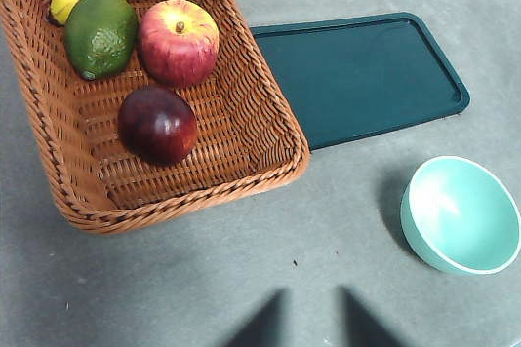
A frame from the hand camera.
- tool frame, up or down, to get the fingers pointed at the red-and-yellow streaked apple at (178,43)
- Up.
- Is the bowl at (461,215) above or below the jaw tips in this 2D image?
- Above.
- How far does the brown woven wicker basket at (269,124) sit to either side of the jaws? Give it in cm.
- Left by 4 centimetres.
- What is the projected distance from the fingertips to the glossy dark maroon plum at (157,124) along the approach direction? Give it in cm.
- 24 centimetres.
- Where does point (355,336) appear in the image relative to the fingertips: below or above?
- Below.
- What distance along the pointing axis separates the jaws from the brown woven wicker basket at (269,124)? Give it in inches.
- 12 inches.
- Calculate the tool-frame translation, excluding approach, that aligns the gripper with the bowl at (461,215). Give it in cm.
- Right by 16 centimetres, then down by 12 centimetres.
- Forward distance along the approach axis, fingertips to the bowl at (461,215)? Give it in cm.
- 34 centimetres.
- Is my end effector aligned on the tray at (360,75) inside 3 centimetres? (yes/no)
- No.
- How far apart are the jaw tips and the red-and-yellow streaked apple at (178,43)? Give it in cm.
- 32 centimetres.
